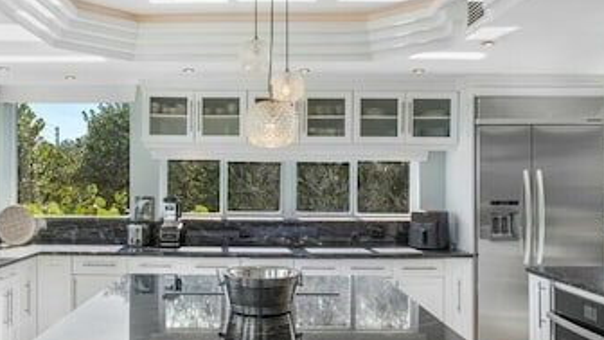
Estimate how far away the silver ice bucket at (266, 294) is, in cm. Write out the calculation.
Endpoints: (222, 280), (301, 280)
True size ≈ 31.1 cm
Apparent size = 301 − 222 = 79 px
Focal length ≈ 600 px
Distance = focal length × true size / apparent size = 600 × 31.1 / 79 = 236.2 cm
